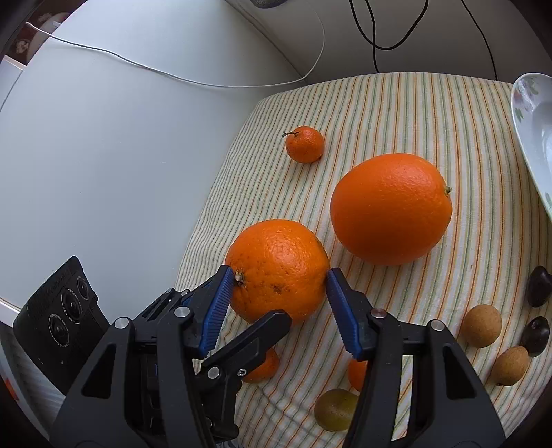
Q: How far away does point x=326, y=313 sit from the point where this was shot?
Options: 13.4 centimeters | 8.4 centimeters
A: 13.4 centimeters
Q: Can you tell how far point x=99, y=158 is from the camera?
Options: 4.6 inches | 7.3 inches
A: 7.3 inches
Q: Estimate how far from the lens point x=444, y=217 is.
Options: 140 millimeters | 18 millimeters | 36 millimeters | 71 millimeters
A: 71 millimeters
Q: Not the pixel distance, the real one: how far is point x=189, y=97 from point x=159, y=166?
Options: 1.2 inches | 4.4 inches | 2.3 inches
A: 4.4 inches
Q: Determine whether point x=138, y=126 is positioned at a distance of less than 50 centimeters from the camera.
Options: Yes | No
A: Yes
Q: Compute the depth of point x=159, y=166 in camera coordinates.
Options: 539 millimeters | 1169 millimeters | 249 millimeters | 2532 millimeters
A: 249 millimeters
